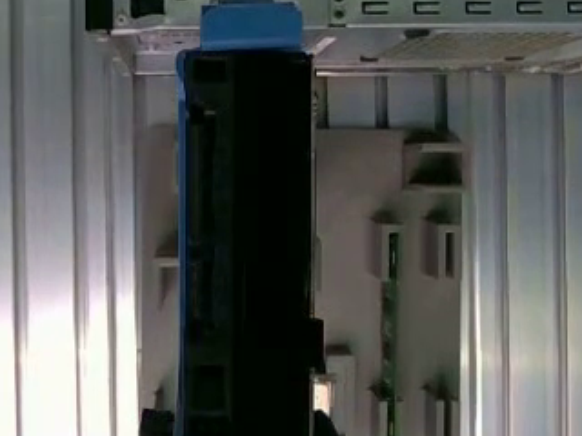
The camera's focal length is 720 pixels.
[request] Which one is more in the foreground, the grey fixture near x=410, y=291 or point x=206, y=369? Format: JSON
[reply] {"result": "point x=206, y=369"}
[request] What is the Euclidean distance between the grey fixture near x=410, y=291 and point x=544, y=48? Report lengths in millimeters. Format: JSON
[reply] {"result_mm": 181}
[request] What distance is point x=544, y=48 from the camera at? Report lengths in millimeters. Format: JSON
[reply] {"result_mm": 376}
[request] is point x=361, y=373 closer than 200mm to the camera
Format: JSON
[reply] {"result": false}
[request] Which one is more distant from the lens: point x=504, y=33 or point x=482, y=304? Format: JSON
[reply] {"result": "point x=482, y=304"}
